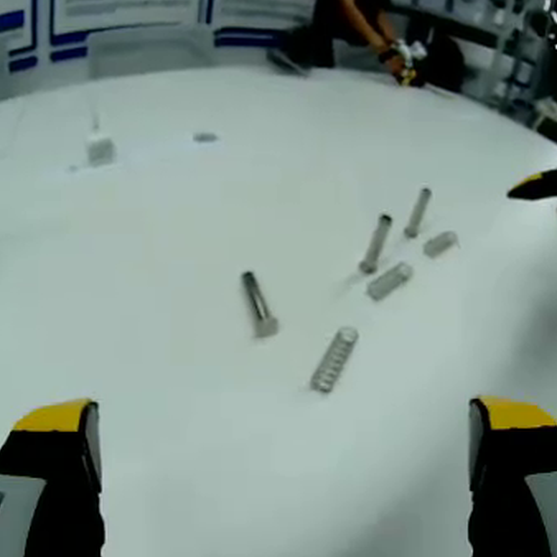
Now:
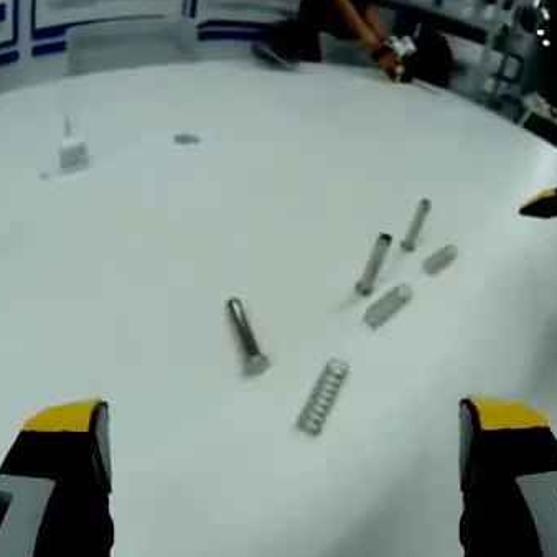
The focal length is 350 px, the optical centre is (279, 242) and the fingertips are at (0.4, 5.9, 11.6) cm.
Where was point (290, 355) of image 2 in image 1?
[300, 322]
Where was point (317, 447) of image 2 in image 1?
[327, 405]
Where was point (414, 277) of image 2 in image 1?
[415, 258]
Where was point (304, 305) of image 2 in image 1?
[312, 280]
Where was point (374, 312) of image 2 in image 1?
[377, 286]
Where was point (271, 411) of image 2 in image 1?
[282, 371]
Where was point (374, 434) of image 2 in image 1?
[379, 395]
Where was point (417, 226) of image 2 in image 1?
[419, 215]
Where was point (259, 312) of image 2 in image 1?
[270, 284]
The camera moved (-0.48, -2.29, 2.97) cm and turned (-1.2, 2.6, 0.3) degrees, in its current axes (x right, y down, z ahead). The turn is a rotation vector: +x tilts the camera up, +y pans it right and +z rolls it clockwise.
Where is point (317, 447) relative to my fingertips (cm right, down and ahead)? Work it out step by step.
In image 1: (327, 405)
Lens distortion: too large to triangulate
Depth ≈ 18.2 cm
Right of the camera ≈ 2.3 cm
Down from the camera ≈ 12.2 cm
Offset = (right, down, depth) − fingertips = (2.3, 12.2, 18.2) − (0.4, 5.9, 11.6) = (1.9, 6.3, 6.6) cm
Between the fingers? no
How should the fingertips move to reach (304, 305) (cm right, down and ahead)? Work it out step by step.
In image 1: (312, 280)
Lens distortion: small
Without the rotation = (312, 280) rotated by (1.2, -2.6, -0.3) degrees = (296, 272)
Parallax in y = 272 − 305 = -33 px
Pixels from centre = 272 − 242 = 30 px
Depth = (focal length × move down − pixels from centre × move ahead) ÷ parallax = (350 × (-2.29) − 30 × 2.97) ÷ (-33) = (-801.5 − 89.1) ÷ (-33) = -890.6 ÷ (-33) = 27.0 cm
Right of the camera ≈ 2.0 cm
Down from the camera ≈ 5.0 cm
Offset = (right, down, depth) − fingertips = (2.0, 5.0, 27.0) − (0.4, 5.9, 11.6) = (1.6, -0.9, 15.4) cm
Between the fingers? no
